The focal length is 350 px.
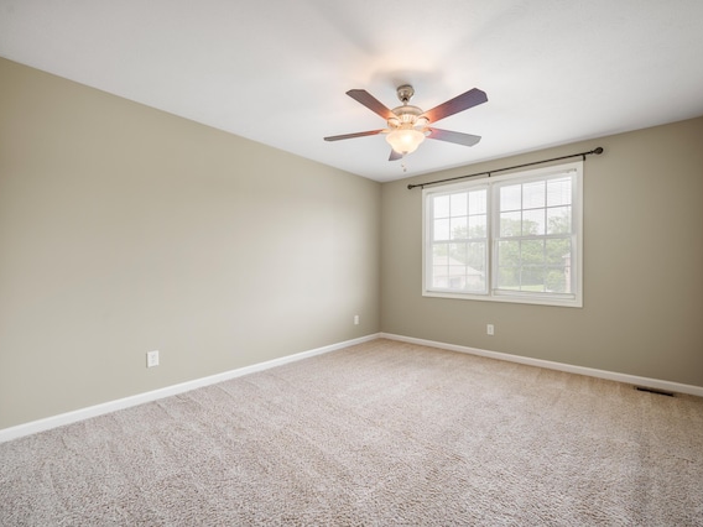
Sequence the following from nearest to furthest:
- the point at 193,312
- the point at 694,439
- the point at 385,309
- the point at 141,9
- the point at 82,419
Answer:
the point at 141,9 < the point at 694,439 < the point at 82,419 < the point at 193,312 < the point at 385,309

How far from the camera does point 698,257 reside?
118 inches

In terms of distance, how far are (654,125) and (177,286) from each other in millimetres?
4647

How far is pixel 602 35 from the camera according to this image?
196 centimetres

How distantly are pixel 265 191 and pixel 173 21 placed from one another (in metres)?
1.99

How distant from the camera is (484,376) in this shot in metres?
3.56

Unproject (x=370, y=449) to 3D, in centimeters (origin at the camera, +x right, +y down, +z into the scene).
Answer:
(12, 118, 220)

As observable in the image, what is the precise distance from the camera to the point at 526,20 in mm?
1866

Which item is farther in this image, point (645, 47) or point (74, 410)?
point (74, 410)

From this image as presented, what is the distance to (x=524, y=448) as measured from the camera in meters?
2.18

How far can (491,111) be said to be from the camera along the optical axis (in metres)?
2.98

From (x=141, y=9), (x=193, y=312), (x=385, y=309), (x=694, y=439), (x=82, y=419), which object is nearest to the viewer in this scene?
(x=141, y=9)

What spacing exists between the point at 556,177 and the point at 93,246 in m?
4.46

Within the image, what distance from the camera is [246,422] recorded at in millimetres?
2599

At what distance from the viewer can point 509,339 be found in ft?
13.5

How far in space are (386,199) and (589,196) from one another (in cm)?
267

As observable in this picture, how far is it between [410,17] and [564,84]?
141cm

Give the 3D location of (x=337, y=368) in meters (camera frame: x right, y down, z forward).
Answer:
(-0.15, 1.16, 3.89)

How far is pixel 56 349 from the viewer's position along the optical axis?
2551 mm

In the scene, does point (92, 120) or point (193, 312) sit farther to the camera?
point (193, 312)

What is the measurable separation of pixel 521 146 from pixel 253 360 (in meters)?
3.75

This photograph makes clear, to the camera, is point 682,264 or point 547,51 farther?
point 682,264

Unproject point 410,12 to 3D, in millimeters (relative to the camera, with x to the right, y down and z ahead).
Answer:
(312, -1320, 1831)
